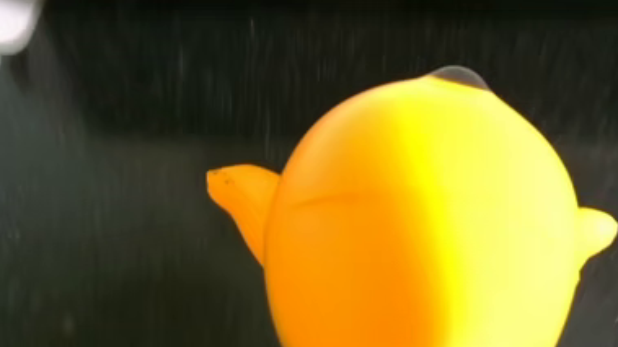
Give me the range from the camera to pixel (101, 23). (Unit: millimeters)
317 mm
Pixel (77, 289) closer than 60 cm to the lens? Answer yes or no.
Yes
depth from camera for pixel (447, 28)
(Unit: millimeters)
283 mm
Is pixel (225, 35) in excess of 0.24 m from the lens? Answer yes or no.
Yes
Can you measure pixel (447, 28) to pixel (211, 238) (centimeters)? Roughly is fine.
17 cm
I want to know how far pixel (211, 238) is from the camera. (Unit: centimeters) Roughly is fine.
25 cm
